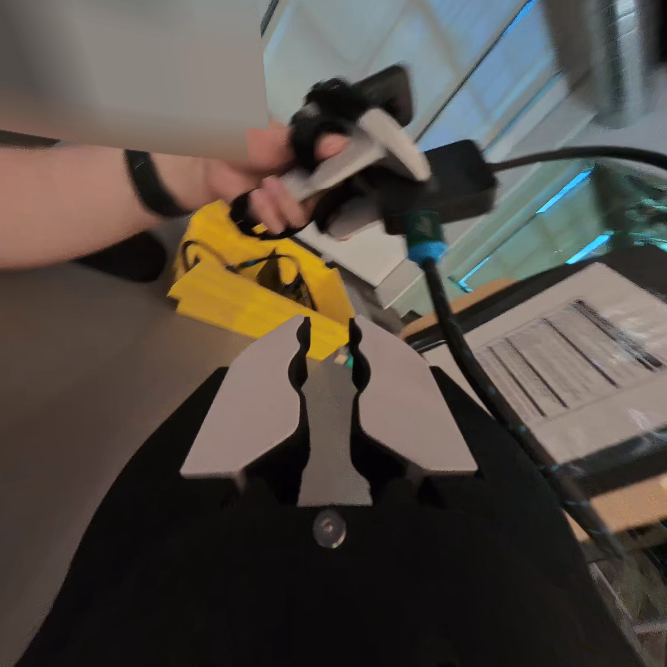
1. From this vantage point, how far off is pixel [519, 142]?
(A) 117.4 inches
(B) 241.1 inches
A
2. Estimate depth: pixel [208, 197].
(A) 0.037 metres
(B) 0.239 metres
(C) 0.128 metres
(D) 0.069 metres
B
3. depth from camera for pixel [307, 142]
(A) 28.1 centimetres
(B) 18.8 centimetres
B
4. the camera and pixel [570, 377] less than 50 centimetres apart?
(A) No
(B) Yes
B
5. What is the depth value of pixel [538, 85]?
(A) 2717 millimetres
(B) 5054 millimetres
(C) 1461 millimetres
A
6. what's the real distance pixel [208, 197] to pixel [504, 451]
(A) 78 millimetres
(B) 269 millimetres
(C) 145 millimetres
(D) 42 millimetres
B
